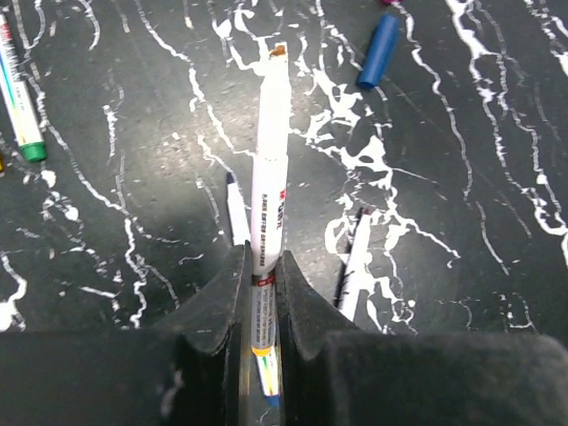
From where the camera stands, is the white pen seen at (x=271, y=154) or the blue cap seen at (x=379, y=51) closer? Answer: The white pen
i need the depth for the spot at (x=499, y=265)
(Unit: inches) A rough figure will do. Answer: 11 in
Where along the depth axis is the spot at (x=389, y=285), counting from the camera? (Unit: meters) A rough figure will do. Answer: 0.26 m
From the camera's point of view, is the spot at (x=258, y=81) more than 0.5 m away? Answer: No
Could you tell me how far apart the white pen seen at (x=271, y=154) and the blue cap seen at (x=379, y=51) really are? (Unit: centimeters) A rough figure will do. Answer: 16 cm
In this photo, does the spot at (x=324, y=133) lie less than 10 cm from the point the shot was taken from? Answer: No
